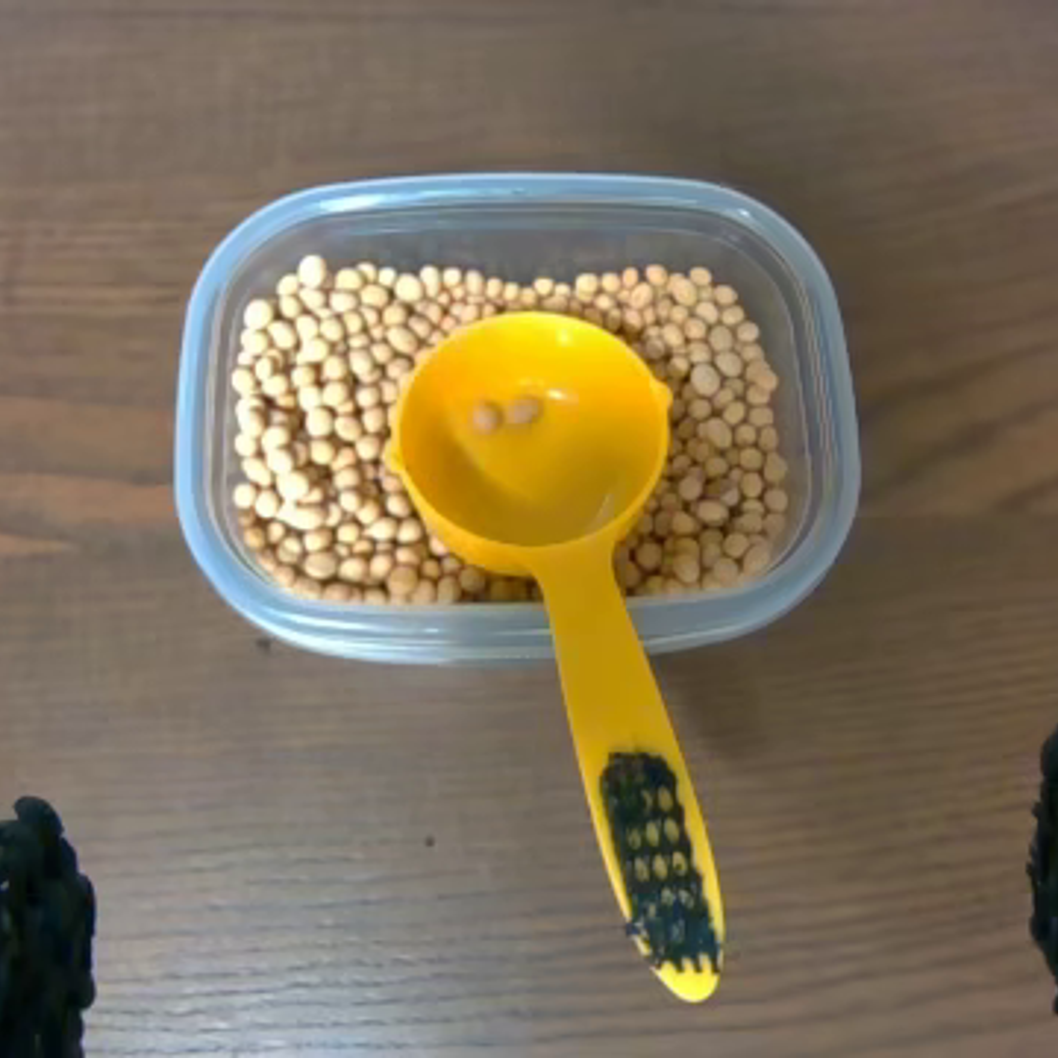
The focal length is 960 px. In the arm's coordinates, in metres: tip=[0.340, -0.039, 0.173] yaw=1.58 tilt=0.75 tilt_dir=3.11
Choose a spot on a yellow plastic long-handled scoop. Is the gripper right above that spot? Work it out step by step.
Yellow plastic long-handled scoop: at (577, 589)
Spot straight below the gripper: (497, 848)
Offset right in the picture: about 0.016 m
Offset up in the picture: about 0.056 m
Picture right, in the arm's axes = (cos(yaw), sin(yaw)) = (cos(1.58), sin(1.58)) = (-0.009, 1.000)
Picture up, in the arm's axes = (-sin(yaw), cos(yaw)) = (-1.000, -0.009)
Move = offset right * picture right + offset up * picture up = 0.016 * (-0.009, 1.000) + 0.056 * (-1.000, -0.009) = (-0.056, 0.015) m
Goal = tip + move = (0.340, -0.039) + (-0.056, 0.015) = (0.284, -0.024) m
Distance to move = sqrt((-0.056)^2 + 0.015^2) = 0.058 m
Lined up (within 0.02 m)? 0.058 >= 0.02, so no
